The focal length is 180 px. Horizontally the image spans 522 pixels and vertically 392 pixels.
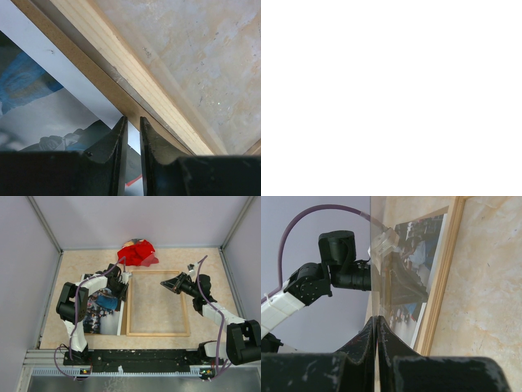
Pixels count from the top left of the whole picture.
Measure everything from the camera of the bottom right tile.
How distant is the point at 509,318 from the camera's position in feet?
0.800

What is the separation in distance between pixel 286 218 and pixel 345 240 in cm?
54.1

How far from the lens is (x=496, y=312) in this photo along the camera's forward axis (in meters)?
0.262

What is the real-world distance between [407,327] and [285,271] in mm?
589

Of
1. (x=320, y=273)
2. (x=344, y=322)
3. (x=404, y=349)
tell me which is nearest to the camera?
(x=404, y=349)

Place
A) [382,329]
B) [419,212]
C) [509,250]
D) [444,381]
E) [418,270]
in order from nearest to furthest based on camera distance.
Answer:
[444,381], [382,329], [509,250], [418,270], [419,212]

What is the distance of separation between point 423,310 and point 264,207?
2.370 feet

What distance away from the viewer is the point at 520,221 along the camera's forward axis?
0.812ft

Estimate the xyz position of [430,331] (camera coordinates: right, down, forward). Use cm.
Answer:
(8.4, 8.0, 38.2)

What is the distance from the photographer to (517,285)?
24.1 centimetres

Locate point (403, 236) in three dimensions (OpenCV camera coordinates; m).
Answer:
(0.036, -0.183, 0.563)

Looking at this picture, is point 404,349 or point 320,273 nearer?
point 404,349

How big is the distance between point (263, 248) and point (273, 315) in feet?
1.545

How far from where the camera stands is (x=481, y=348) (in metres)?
0.276

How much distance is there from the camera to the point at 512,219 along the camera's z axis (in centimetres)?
25.8

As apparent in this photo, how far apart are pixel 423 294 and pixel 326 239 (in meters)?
0.239

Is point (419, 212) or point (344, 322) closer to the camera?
point (419, 212)

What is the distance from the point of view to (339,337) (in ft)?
2.879

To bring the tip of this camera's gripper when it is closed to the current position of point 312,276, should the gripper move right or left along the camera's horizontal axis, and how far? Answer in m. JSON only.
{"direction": "left", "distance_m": 0.144}

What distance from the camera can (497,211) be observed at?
279mm

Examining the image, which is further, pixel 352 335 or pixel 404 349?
pixel 352 335

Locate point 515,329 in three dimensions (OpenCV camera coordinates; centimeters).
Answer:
(16.1, 4.6, 23.5)

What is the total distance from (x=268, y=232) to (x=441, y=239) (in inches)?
26.81

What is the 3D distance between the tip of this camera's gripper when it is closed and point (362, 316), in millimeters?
769

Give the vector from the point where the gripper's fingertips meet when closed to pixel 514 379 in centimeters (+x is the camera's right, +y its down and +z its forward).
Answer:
(16.8, 8.7, 8.1)

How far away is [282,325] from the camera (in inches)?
30.00

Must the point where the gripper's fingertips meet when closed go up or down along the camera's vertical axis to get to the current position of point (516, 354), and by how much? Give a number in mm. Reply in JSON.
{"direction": "down", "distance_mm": 56}
